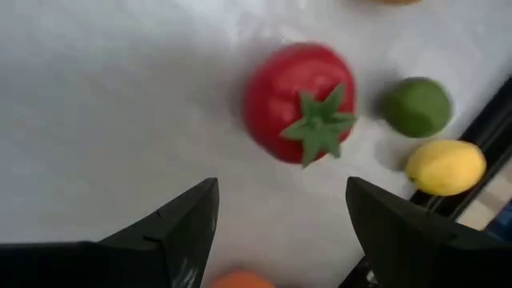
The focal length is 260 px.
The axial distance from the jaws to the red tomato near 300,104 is forty-eight millimetres.
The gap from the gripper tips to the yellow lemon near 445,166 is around one hundred ninety-eight millimetres.
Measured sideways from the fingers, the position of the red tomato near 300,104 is thirteen millimetres to the right.
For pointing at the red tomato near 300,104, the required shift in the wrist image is up.
